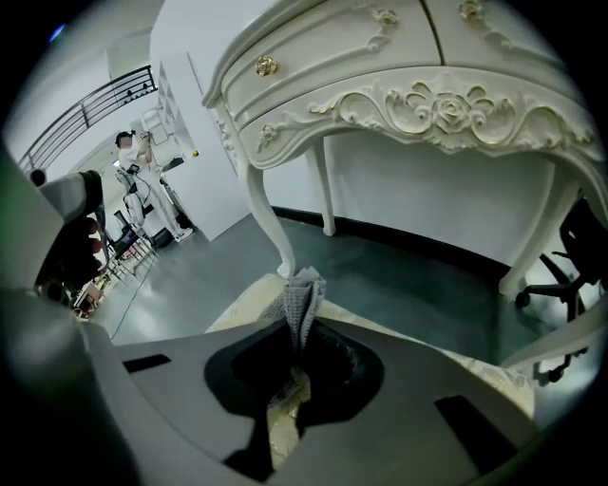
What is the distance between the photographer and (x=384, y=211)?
0.60m

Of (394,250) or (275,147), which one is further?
(394,250)

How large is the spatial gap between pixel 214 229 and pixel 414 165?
5.112 feet

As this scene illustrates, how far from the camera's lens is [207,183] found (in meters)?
1.12

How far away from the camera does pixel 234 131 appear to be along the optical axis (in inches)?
11.37

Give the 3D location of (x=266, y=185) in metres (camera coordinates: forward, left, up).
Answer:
(1.087, 0.292, 0.482)

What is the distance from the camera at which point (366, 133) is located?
17.25 inches

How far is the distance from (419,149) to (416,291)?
536mm

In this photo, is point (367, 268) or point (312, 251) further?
point (312, 251)

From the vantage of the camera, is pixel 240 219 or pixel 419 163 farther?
pixel 240 219

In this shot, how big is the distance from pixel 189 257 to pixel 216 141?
3.759ft

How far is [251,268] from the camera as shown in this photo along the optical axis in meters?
0.89

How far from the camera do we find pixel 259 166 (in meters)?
0.28

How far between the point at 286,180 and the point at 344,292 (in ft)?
2.53

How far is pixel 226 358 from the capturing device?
51 mm

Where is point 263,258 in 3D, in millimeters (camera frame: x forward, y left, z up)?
(918, 256, -88)

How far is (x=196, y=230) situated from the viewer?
1668 millimetres

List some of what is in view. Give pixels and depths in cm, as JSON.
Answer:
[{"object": "grey cloth", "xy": [304, 290], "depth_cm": 10.5}]
